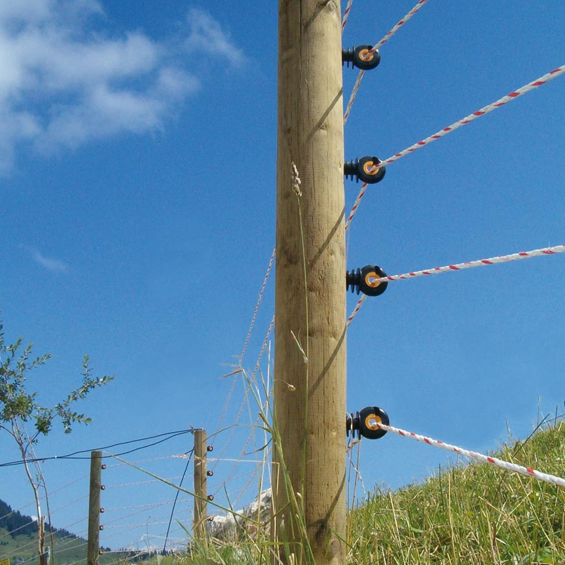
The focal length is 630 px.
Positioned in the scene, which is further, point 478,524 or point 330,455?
point 478,524

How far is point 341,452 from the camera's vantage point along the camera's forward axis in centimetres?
199

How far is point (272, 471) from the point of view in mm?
2060

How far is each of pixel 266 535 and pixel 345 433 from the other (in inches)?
18.6

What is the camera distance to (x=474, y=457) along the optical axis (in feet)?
5.97

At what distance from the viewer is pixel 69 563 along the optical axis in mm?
7362

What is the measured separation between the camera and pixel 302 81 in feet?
7.17

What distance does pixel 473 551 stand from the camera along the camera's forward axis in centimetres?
206

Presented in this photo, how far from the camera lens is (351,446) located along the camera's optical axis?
2.15 meters

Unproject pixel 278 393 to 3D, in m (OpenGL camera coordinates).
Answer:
(-0.01, -0.36, -2.04)

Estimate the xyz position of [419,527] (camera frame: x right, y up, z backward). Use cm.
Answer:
(64, -115, -295)

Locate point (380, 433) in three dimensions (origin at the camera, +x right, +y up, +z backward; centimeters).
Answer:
(33, -51, -211)

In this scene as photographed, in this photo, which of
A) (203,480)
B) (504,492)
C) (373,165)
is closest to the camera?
(373,165)

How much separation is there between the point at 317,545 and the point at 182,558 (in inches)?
55.7

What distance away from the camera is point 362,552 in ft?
7.55

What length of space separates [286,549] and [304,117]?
4.54 ft

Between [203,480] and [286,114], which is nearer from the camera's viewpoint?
[286,114]

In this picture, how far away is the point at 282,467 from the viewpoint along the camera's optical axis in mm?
1966

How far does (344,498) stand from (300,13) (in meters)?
1.67

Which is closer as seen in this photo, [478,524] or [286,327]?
[286,327]

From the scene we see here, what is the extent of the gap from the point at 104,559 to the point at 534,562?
6.04m

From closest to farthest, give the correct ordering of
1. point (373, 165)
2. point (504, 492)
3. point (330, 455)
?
point (330, 455), point (373, 165), point (504, 492)

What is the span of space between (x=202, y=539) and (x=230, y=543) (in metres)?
0.36
